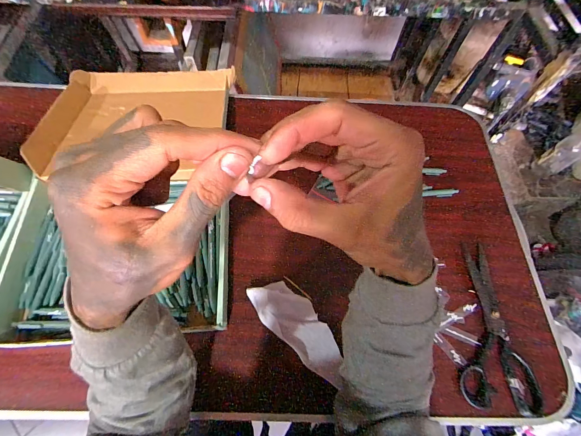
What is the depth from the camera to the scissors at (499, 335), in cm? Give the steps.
Opposite edges: (462, 244), (532, 416)
Actual span across the view ≈ 29.3 cm
Span in pixels = sqrt((532 - 462)^2 + (416 - 244)^2) = 186 px
Focal length ≈ 290 px
Depth = focal length * actual span / span in pixels = 290 * 29.3 / 186 = 45.7 cm
